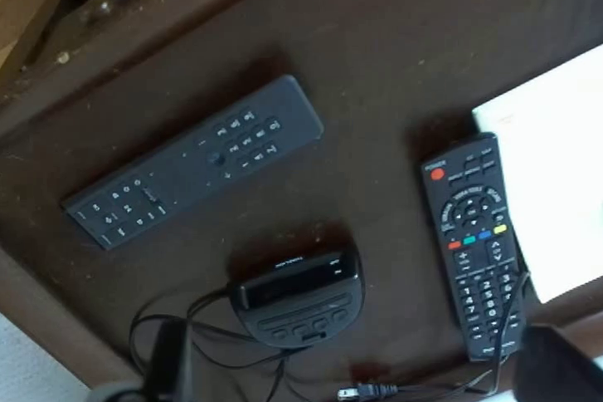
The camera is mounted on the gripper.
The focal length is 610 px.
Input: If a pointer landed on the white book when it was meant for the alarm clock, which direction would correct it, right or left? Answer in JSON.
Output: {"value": "left"}
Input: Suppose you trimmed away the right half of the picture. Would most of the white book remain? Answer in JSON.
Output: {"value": "no"}
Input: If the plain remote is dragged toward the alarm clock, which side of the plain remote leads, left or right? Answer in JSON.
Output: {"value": "right"}
